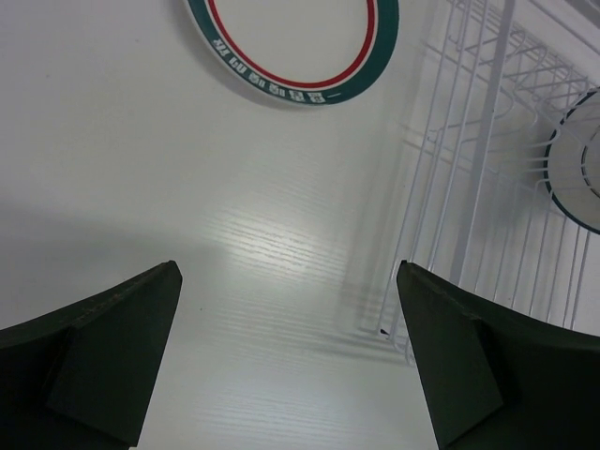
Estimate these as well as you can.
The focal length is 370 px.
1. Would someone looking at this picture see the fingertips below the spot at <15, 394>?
No
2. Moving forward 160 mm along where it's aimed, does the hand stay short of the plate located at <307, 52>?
Yes
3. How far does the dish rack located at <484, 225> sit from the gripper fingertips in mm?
Approximately 334 mm
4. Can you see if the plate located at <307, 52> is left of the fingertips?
No
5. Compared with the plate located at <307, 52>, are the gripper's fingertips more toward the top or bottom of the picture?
Bottom
